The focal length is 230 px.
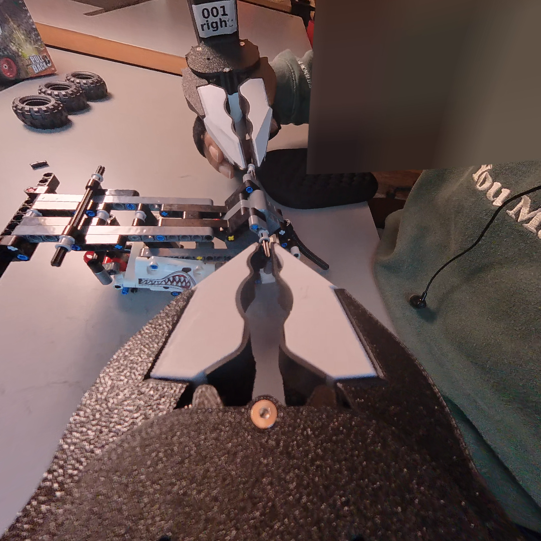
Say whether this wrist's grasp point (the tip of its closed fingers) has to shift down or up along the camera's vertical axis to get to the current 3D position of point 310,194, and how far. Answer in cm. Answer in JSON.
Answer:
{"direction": "up", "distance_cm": 8.7}

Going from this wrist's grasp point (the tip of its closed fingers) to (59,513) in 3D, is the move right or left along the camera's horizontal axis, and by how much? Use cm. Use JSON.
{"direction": "left", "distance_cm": 3.7}

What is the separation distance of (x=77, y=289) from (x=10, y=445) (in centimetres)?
10.6

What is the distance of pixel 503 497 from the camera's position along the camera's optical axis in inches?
6.31

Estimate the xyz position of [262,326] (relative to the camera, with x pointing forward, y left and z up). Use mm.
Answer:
(202, 7, -50)

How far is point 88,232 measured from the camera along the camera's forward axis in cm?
14.7

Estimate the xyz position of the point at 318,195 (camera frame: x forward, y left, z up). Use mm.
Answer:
(306, -65, 100)

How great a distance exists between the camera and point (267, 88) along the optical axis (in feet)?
0.72

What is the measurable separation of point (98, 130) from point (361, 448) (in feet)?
1.53

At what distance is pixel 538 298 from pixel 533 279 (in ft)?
0.04

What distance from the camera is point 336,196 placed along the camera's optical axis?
1.036 feet

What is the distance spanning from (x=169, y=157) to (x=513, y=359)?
0.42 meters

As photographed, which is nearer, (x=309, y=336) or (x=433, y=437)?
(x=433, y=437)

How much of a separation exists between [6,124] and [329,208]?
454mm

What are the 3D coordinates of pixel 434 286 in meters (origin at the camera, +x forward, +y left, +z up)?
(0.214, -0.155, -0.015)

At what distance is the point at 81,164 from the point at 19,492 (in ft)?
1.05

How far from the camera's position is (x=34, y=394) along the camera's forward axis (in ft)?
0.49

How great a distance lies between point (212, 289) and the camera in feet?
0.32

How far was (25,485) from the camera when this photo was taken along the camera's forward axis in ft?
0.41

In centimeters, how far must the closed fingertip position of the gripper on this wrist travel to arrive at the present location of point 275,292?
8.1

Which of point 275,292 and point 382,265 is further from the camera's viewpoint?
point 382,265

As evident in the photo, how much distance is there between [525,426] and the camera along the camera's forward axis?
0.480 ft

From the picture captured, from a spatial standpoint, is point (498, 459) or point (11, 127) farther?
point (11, 127)

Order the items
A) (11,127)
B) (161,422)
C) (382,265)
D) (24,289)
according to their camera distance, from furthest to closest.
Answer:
(11,127) > (382,265) > (24,289) > (161,422)

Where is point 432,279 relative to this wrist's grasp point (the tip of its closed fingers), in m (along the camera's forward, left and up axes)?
(0.064, -0.155, -0.023)

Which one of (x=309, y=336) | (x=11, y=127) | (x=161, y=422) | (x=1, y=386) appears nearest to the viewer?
(x=161, y=422)

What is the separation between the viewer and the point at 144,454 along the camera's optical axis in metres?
0.05
